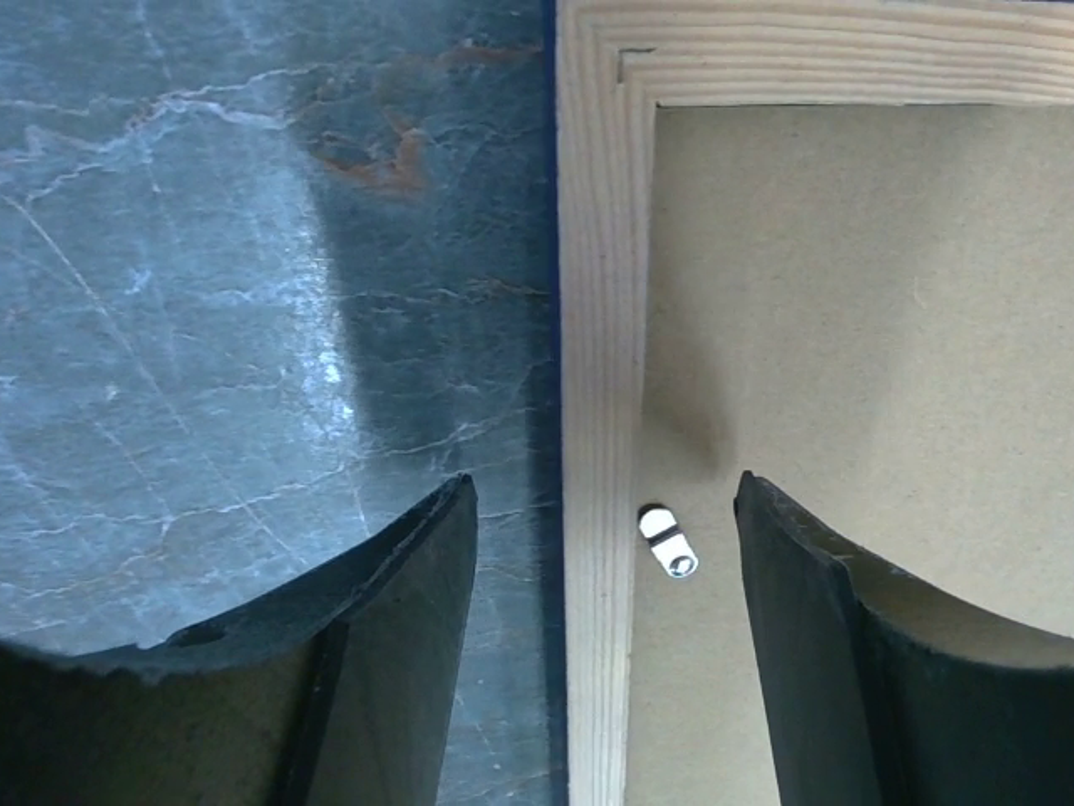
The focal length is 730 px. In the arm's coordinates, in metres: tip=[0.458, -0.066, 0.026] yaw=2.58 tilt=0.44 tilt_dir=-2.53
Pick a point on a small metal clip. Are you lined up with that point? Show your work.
Small metal clip: at (662, 533)
Spot straight below the gripper: (607, 495)
Gap right in the picture ≈ 0.013 m
Gap up in the picture ≈ -0.014 m
Picture right, in the arm's axes = (cos(yaw), sin(yaw)) = (cos(2.58), sin(2.58)) = (-0.846, 0.533)
Picture up, in the arm's axes = (-sin(yaw), cos(yaw)) = (-0.533, -0.846)
Move = gap right × picture right + gap up × picture up = 0.013 × (-0.846, 0.533) + (-0.014) × (-0.533, -0.846) = (-0.004, 0.019) m
New position = tip + move = (0.458, -0.066) + (-0.004, 0.019) = (0.454, -0.047) m
Length of the move = √((-0.004)² + 0.019²) = 0.019 m
Lined up (within 0.02 m)? 0.019 < 0.02, so yes
